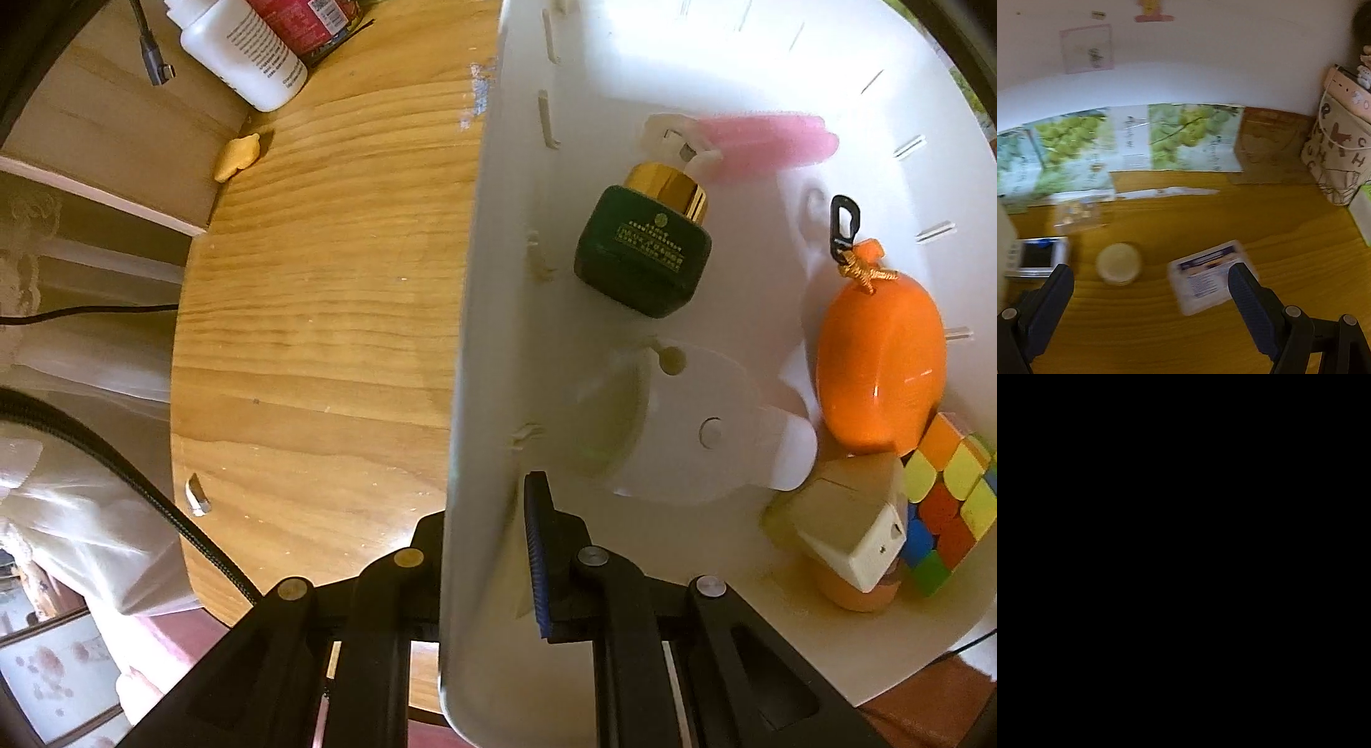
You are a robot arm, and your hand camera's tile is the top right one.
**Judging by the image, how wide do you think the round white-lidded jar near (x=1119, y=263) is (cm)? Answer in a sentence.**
Width-wise, the round white-lidded jar near (x=1119, y=263) comes in at 5.6 centimetres.

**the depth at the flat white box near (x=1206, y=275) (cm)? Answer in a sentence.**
The flat white box near (x=1206, y=275) lies at roughly 21.5 centimetres from the camera.

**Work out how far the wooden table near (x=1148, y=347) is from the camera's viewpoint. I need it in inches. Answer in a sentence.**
The wooden table near (x=1148, y=347) has a depth from the camera of 7.8 inches.

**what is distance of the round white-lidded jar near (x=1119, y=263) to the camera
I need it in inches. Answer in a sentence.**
The round white-lidded jar near (x=1119, y=263) is at a depth of 9.8 inches.

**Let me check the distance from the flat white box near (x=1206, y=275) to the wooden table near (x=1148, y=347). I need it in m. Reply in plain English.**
Straight-line distance, the flat white box near (x=1206, y=275) to the wooden table near (x=1148, y=347): 0.098 metres.

